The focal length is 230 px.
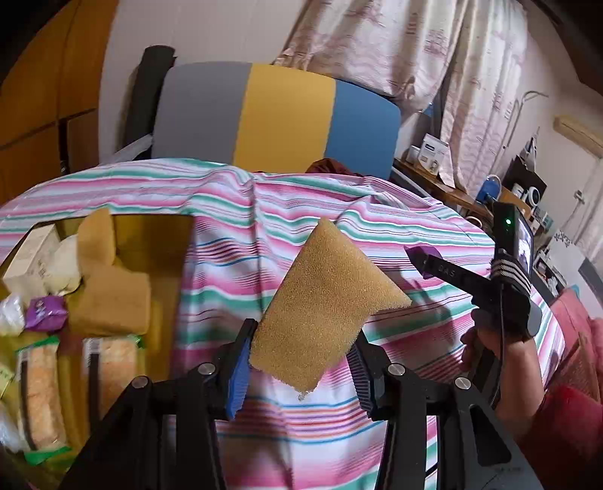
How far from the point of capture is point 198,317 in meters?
0.190

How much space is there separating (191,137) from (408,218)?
859 mm

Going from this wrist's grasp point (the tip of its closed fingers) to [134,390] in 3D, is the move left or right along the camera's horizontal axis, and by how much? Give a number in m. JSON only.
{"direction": "left", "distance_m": 0.056}

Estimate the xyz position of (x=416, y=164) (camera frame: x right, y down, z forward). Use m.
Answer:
(0.699, -0.594, 1.173)

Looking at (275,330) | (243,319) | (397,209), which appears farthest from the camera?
(397,209)

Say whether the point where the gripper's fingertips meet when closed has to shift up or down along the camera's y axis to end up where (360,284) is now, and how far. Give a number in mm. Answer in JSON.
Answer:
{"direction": "up", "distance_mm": 25}

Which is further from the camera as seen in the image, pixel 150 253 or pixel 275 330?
pixel 150 253

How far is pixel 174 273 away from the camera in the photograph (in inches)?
9.03

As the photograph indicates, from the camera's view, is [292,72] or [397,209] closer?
[397,209]

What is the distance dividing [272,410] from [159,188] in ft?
1.339

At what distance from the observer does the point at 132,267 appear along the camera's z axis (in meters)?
0.217

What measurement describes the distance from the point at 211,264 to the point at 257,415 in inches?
6.61

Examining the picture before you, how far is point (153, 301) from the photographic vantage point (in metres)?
0.195

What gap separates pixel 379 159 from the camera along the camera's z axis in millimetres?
996

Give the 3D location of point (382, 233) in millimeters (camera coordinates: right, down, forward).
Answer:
(156, -57, 414)

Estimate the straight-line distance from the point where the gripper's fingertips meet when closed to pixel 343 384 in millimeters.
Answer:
93

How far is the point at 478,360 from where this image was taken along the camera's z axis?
0.163m

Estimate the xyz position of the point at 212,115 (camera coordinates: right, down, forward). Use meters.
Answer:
(-0.352, -0.598, 0.748)

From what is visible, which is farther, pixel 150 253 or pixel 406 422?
pixel 150 253

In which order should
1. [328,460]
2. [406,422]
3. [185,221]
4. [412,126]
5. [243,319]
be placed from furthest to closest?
[412,126] → [185,221] → [243,319] → [328,460] → [406,422]

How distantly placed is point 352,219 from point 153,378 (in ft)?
1.191

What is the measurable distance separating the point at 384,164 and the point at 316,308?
44.37 inches

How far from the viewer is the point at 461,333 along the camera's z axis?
253 millimetres

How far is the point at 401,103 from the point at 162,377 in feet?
4.462

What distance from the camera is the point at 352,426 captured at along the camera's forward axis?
0.147 m

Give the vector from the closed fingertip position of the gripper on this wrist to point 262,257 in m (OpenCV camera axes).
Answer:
(-0.040, -0.042, 0.116)

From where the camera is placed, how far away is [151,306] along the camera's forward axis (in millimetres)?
190
